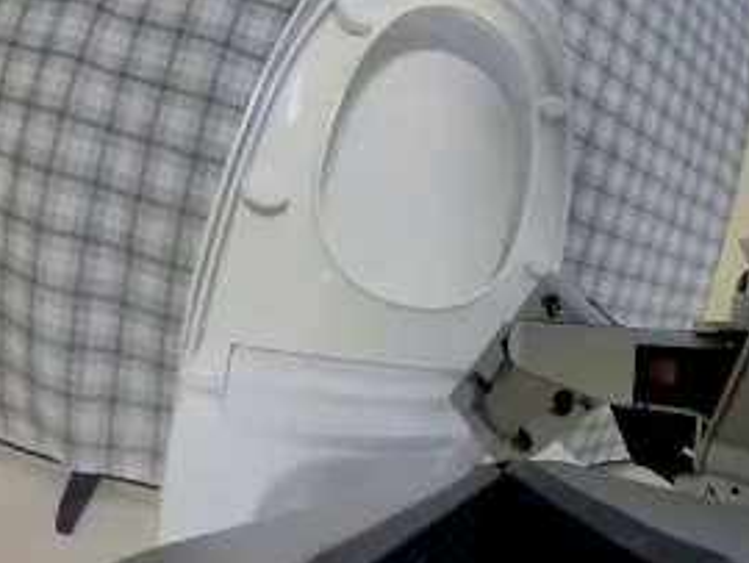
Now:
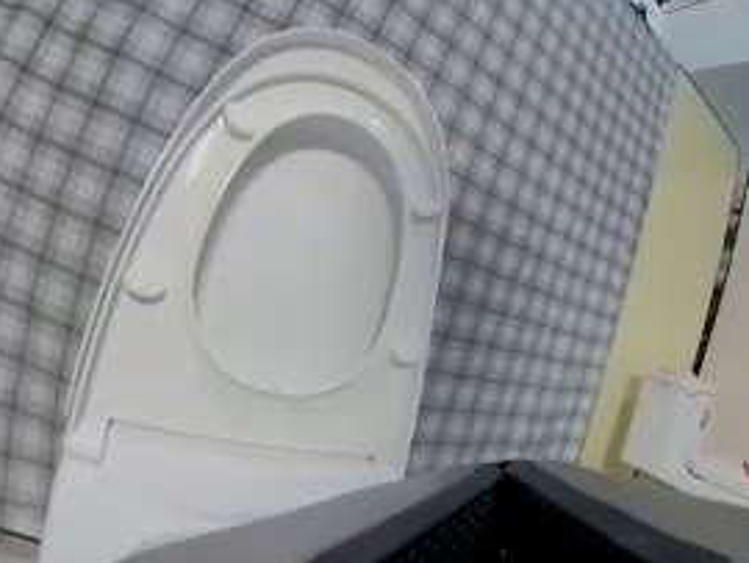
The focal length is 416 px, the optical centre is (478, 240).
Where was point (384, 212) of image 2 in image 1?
[506, 115]
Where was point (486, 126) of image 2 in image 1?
[590, 33]
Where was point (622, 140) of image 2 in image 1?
[724, 51]
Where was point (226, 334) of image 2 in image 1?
[352, 248]
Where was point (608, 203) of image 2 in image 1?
[712, 119]
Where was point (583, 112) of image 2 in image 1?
[685, 20]
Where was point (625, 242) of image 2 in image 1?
[729, 161]
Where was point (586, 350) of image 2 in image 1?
[692, 276]
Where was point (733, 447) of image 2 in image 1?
out of view
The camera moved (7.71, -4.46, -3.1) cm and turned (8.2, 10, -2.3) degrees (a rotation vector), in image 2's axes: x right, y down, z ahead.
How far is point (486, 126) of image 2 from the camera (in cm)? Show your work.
In image 1: (590, 33)
Lens distortion: too large to triangulate
Depth by eye ≈ 90.5 cm
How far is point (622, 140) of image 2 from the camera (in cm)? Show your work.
In image 1: (724, 51)
Lens distortion: too large to triangulate
Depth by eye ≈ 123.8 cm
